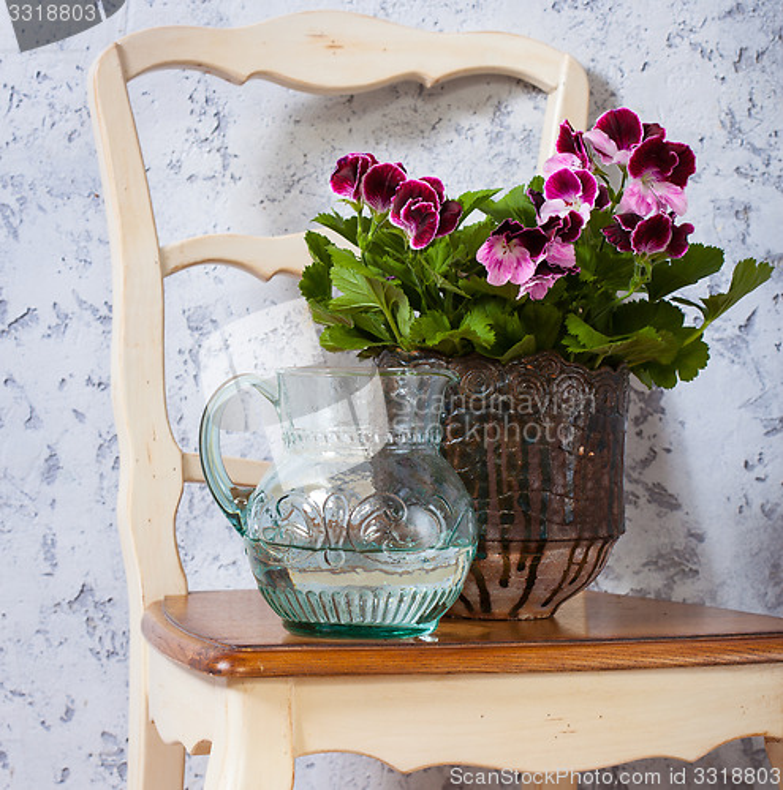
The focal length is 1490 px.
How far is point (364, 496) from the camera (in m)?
1.021
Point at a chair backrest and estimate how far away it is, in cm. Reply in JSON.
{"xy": [152, 263], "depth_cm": 142.4}
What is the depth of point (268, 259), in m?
1.459
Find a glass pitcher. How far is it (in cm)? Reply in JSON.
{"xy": [350, 501], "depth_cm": 101.9}
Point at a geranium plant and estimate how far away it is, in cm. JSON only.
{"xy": [529, 259], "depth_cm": 107.2}
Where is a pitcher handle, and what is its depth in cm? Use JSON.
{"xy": [212, 447], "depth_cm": 109.0}
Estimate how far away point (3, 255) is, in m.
1.525
